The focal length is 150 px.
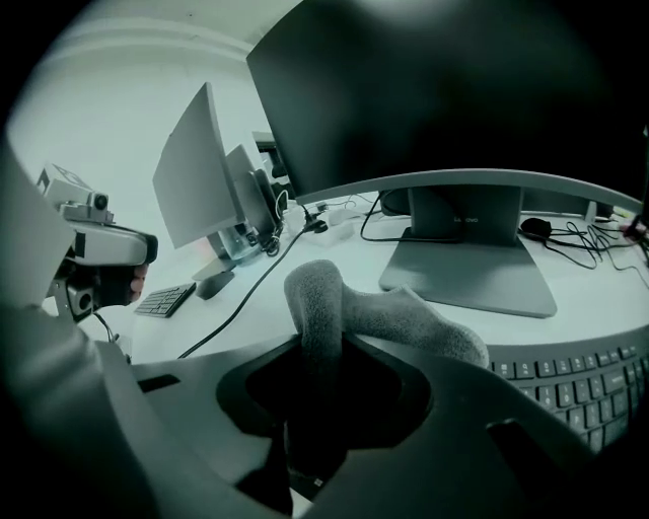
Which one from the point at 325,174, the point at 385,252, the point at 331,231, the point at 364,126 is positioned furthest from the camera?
the point at 331,231

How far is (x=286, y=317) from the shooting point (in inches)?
7.63

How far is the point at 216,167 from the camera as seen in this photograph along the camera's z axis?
23.2 cm

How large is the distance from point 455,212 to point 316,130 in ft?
0.754

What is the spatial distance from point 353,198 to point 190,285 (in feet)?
2.330

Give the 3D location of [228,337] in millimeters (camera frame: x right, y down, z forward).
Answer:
(-140, 113, 185)

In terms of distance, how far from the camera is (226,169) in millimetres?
236

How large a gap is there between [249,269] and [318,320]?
1.103 feet

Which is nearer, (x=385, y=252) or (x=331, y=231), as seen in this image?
(x=385, y=252)

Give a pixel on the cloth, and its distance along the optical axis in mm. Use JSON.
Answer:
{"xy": [339, 303], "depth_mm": 103}

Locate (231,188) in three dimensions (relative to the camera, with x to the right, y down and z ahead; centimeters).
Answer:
(-17.8, -13.3, 24.8)

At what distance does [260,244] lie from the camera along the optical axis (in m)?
0.422

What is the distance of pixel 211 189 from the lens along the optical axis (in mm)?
259

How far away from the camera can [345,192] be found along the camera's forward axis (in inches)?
8.30

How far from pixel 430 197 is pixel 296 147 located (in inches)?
8.64

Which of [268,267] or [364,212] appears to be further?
[364,212]

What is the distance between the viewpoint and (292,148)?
0.216 m

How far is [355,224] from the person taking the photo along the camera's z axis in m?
0.419
